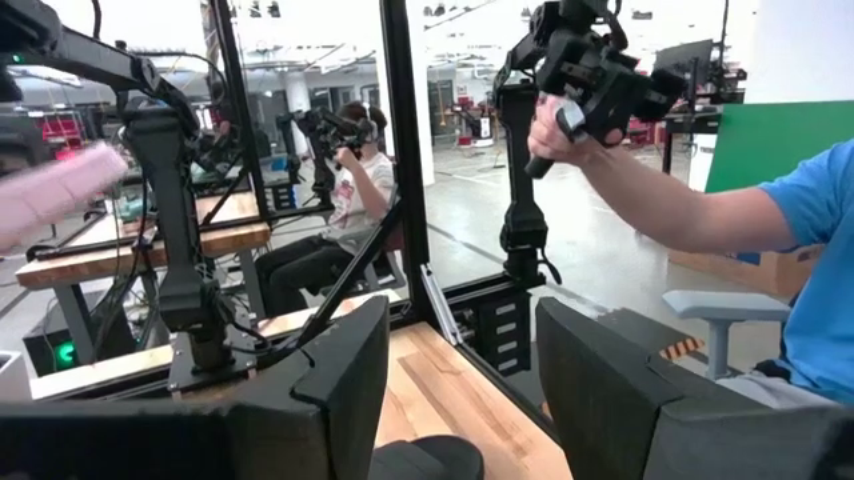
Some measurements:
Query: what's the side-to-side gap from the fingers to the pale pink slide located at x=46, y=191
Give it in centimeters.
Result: 28.0 centimeters to the left
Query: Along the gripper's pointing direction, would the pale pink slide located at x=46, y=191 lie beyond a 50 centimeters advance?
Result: no
